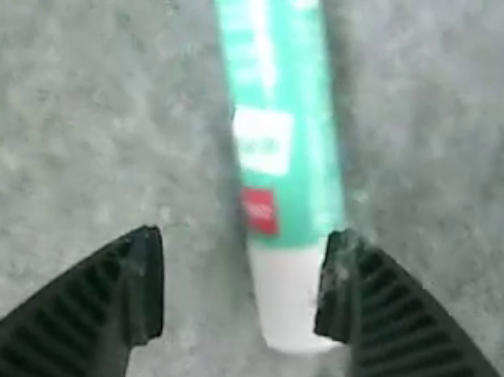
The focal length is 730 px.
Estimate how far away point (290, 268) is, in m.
0.14
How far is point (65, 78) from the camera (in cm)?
14.7
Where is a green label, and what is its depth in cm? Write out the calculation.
Location: (283, 93)
Opposite edges: (233, 122), (333, 109)
Span in pixels = sqrt((333 - 233)^2 + (122 - 109)^2) = 101 px
Actual span ≈ 1.9 cm
Depth = focal length * actual span / span in pixels = 730 * 1.9 / 101 = 13.7 cm
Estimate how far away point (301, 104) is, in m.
0.14
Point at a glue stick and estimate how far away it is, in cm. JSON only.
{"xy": [277, 134], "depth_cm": 13.7}
